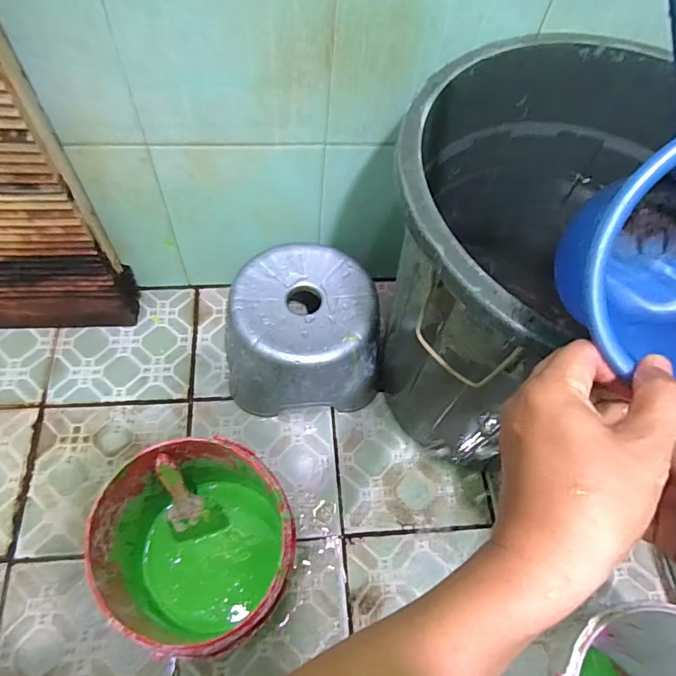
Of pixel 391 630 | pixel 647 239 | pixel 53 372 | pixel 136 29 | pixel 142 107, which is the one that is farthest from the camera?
pixel 53 372

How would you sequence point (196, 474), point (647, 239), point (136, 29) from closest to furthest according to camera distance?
point (647, 239) → point (136, 29) → point (196, 474)

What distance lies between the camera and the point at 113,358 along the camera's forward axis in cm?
69.6

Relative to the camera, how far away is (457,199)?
0.614 m

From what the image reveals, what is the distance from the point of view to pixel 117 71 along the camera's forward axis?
48.2 cm

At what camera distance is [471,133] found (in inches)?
20.90

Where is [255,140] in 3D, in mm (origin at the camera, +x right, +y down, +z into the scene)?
(-95, -223, 563)

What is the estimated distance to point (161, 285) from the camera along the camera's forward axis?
755 mm

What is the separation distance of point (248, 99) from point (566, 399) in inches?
17.83

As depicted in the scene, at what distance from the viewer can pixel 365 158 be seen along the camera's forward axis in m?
0.604

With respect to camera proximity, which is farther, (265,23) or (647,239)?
(265,23)

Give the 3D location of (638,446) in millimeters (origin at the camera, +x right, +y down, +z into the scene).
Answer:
(132, 48, 208)

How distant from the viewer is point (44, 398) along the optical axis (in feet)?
2.148

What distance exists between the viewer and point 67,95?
1.632 ft

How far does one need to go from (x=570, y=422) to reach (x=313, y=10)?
1.426ft

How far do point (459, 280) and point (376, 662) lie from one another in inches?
9.20

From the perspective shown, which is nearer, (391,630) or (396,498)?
(391,630)

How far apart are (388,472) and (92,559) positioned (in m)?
0.371

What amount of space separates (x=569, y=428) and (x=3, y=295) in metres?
0.703

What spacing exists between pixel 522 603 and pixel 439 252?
0.736 ft

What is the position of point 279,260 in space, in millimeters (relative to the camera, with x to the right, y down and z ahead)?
(-79, -100, 643)

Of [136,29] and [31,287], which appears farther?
[31,287]

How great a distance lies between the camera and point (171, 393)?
68.0 centimetres
